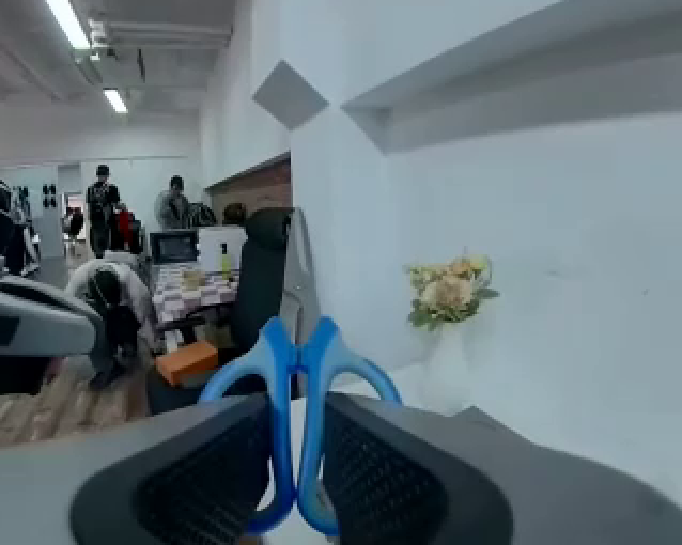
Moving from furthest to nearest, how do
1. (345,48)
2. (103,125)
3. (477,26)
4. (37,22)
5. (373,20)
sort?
(103,125), (37,22), (345,48), (373,20), (477,26)

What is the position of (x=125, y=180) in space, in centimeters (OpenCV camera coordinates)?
(-336.9, -139.4, 422.7)

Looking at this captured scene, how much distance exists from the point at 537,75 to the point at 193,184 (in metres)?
5.105

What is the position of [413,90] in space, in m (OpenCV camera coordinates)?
(0.213, -0.502, 0.811)

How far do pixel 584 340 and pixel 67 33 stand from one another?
159.35 inches

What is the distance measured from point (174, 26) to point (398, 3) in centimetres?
270.2

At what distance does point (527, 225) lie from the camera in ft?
2.159

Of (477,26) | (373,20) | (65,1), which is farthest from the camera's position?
(65,1)

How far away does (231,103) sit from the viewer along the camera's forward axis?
2.736m

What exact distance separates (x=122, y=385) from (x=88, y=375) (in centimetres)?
36.3

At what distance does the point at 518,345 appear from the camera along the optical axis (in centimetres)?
71.3

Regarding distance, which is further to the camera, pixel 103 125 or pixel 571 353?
pixel 103 125

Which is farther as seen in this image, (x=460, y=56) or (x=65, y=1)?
(x=65, y=1)

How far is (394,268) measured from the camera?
3.595 ft

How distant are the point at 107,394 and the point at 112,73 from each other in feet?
12.017

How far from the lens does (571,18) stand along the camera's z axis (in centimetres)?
38.0

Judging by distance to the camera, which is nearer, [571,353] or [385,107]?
[571,353]

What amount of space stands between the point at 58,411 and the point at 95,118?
178.07 inches

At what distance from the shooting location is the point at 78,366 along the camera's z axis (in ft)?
6.770

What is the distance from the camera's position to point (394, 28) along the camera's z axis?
66.8 centimetres

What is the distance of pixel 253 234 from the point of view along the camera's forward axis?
1.435 metres

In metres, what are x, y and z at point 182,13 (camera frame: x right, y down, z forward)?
(-1.637, -2.737, 2.516)

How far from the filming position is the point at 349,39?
0.842 m
